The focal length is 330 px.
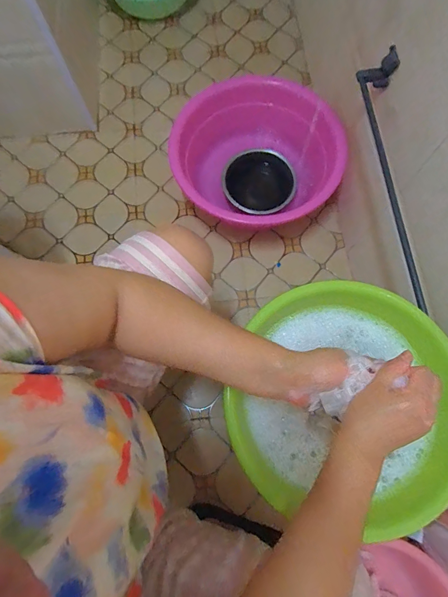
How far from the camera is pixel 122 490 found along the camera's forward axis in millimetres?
327

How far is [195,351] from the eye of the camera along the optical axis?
38.2cm

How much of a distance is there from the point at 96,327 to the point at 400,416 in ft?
1.082

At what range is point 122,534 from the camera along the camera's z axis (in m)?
0.301

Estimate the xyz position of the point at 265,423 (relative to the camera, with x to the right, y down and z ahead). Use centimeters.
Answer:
(6.2, 18.7, 50.0)

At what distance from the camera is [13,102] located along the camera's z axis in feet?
3.125

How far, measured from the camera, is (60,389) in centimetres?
28.5

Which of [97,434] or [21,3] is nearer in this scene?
[97,434]

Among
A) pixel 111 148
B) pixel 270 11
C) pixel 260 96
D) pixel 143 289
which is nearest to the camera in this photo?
pixel 143 289

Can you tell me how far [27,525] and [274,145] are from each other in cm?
103.8

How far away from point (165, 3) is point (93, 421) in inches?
53.93

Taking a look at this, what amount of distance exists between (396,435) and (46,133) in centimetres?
121.4

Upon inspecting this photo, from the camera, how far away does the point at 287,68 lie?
108.1cm

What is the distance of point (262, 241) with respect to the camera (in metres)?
0.951

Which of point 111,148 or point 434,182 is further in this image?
point 111,148

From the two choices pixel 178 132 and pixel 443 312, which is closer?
pixel 443 312

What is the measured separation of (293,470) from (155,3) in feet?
4.701

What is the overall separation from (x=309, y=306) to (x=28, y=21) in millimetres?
905

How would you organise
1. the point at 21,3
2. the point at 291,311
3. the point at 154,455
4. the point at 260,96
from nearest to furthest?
the point at 154,455
the point at 291,311
the point at 21,3
the point at 260,96

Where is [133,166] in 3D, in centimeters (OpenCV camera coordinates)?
(-27.9, -40.6, 102.2)

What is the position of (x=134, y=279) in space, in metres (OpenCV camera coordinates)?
(-0.103, -0.022, 0.384)

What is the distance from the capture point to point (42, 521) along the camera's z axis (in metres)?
0.242

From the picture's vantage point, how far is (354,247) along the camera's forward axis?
93.1cm
